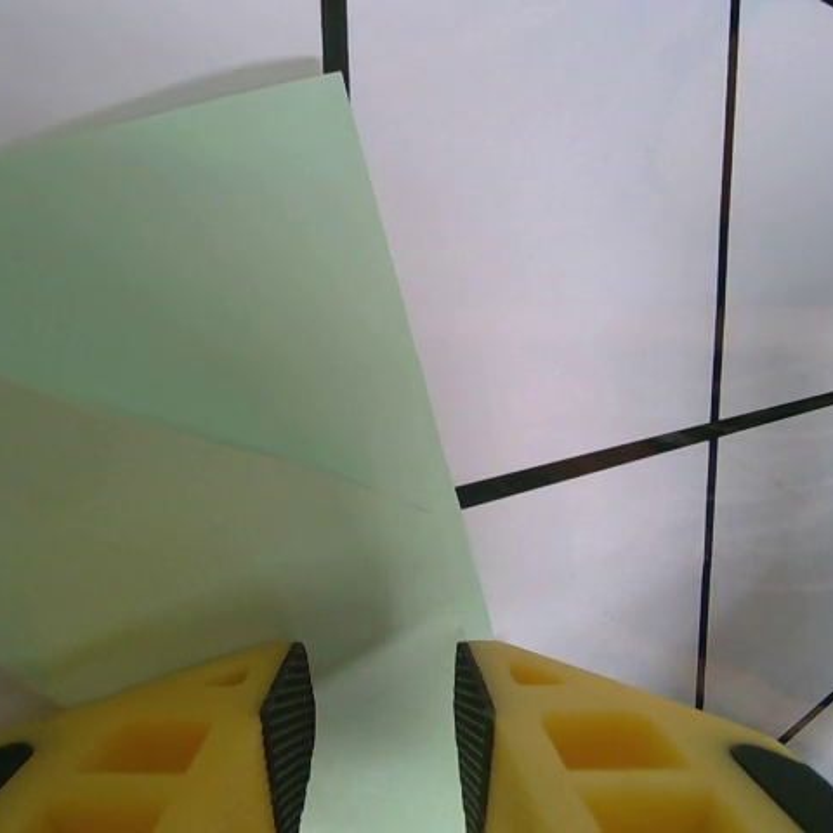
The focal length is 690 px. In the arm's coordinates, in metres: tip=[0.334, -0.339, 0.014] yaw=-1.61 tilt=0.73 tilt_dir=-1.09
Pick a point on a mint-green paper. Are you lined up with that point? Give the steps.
Mint-green paper: pixel (127, 400)
Going straight down, the gripper lands at: (346, 651)
Offset right in the picture ~ -0.030 m
Offset up in the picture ~ 0.038 m
Picture right, in the arm's axes = (cos(yaw), sin(yaw)) = (cos(-1.61), sin(-1.61)) = (-0.039, -0.999)
Picture up, in the arm's axes = (-sin(yaw), cos(yaw)) = (0.999, -0.039)
Move = offset right * picture right + offset up * picture up = -0.030 * (-0.039, -0.999) + 0.038 * (0.999, -0.039) = (0.039, 0.028) m
Target = tip + move = (0.334, -0.339) + (0.039, 0.028) = (0.373, -0.311) m
Length of the move = sqrt(0.039**2 + 0.028**2) = 0.048 m
Lined up (within 0.02 m)? 0.048 >= 0.02, so no
